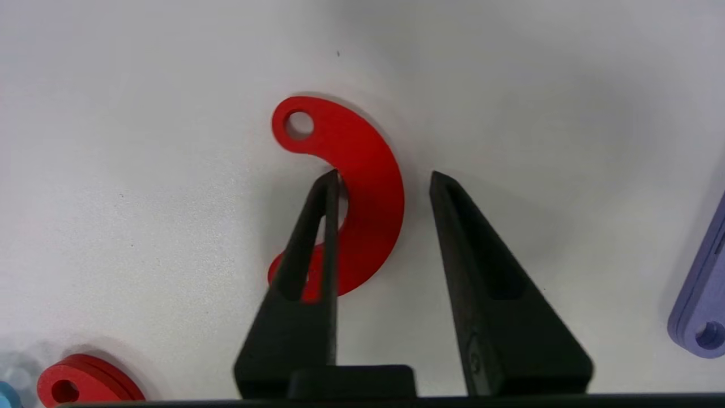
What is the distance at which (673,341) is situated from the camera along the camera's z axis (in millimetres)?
131

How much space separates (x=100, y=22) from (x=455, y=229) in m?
0.134

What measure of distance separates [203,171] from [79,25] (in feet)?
0.210

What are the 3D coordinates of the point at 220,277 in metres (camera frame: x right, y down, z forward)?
(-0.049, 0.027, 0.129)

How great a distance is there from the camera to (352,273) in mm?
125

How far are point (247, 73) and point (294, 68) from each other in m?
0.016

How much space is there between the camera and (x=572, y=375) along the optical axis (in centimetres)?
6.0

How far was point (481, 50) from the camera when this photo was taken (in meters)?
0.121

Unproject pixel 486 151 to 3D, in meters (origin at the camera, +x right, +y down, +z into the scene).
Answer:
(0.043, -0.017, 0.124)

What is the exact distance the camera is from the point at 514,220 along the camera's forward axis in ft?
0.416

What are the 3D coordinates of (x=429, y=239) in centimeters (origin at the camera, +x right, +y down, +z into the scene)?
(2.5, 1.3, 12.7)

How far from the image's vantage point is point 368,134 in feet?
0.393

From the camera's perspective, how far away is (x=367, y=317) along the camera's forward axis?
13.1cm

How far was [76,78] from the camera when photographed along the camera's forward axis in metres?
0.124

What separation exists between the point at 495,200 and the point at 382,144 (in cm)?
4.4

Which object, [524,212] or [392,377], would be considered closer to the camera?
[392,377]

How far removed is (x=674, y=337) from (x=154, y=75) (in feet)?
0.671

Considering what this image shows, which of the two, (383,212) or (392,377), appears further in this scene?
(383,212)

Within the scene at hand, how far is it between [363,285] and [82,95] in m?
0.117

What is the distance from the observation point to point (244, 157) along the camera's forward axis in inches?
4.93

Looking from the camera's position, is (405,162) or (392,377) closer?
(392,377)
